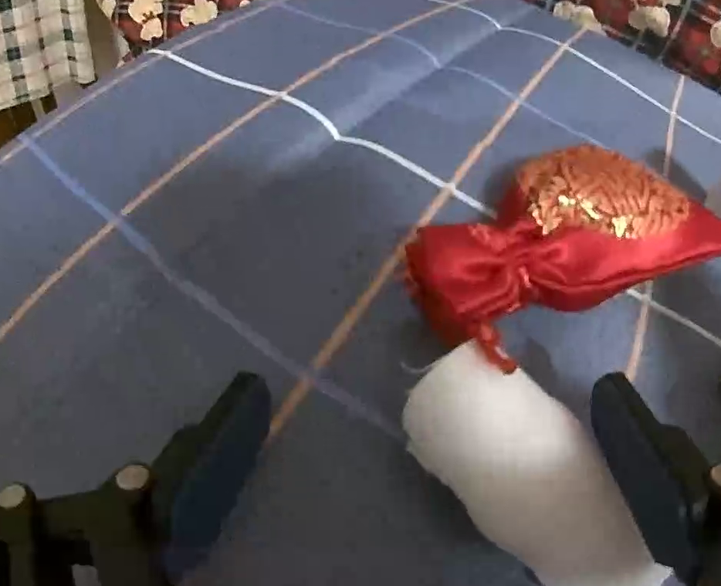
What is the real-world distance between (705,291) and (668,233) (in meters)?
0.059

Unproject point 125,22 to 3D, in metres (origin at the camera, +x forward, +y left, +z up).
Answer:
(0.531, 0.350, 0.366)

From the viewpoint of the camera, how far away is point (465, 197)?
0.582 feet

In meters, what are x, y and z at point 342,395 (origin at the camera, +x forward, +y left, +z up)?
(0.129, 0.005, -0.028)

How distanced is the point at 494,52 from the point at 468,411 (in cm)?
24.0

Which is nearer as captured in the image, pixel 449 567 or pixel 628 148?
pixel 449 567

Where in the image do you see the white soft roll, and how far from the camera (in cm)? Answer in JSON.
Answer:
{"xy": [521, 491], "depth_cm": 9.2}

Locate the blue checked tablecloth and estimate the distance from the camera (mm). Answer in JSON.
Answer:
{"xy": [150, 267], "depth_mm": 144}

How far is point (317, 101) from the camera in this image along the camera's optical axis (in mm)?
202

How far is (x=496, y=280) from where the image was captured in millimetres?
128

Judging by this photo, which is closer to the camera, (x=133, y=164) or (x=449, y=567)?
(x=449, y=567)

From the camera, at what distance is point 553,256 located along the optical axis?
133mm

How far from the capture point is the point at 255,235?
157 millimetres

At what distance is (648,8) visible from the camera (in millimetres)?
266

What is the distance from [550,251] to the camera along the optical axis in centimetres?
13.3

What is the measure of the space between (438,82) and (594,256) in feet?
0.462

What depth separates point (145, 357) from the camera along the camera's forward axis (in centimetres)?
12.7

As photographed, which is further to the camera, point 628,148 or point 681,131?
point 681,131

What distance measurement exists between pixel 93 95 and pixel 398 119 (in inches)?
6.18
